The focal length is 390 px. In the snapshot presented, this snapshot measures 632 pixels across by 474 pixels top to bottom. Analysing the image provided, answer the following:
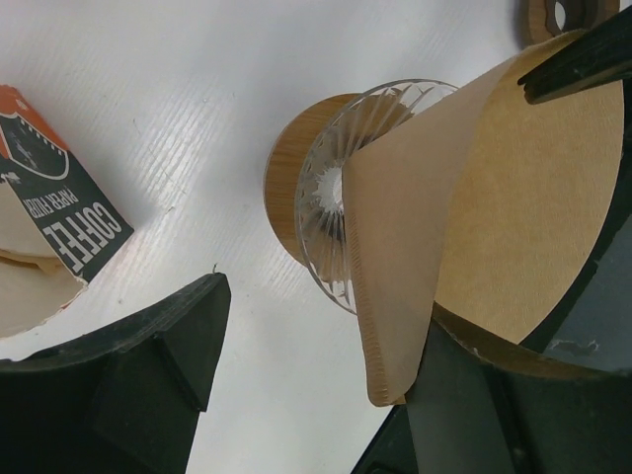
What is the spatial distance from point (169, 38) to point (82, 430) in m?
0.308

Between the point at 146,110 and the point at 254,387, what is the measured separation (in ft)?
0.883

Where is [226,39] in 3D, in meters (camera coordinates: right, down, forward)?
(-0.074, -0.159, 0.305)

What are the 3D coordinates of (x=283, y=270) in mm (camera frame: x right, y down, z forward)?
(-34, 27, 360)

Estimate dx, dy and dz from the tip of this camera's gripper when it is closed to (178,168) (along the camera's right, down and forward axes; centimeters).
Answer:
(-11.2, -7.6, 16.8)

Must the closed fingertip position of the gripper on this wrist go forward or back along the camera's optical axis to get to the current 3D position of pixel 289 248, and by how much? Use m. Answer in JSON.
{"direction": "forward", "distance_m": 0.057}

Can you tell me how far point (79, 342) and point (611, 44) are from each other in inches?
5.29

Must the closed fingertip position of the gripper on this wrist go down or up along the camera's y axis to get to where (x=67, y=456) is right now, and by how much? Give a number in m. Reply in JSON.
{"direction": "down", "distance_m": 0.019}

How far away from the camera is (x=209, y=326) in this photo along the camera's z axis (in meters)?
0.126

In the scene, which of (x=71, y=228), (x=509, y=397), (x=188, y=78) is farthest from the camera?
(x=188, y=78)

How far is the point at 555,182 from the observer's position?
0.132m

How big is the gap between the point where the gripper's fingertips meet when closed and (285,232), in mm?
59

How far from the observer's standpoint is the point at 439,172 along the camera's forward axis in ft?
0.320

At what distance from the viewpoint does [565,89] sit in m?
0.099

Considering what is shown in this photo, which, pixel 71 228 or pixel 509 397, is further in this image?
pixel 71 228

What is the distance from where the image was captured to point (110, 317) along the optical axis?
33.0cm

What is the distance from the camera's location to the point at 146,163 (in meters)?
0.311

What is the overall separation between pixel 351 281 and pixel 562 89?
0.091 metres

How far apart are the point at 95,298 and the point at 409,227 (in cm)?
30.8

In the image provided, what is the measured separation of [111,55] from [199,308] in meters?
0.265

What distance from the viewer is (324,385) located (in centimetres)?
39.9

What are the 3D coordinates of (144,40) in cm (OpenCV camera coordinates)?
(-13.4, -15.2, 29.1)

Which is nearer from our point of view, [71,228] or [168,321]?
[168,321]

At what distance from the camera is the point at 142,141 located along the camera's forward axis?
0.306 metres

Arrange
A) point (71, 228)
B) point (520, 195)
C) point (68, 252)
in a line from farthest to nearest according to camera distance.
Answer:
1. point (71, 228)
2. point (68, 252)
3. point (520, 195)

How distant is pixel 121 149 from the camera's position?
30.4 cm

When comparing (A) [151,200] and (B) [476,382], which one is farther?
(A) [151,200]
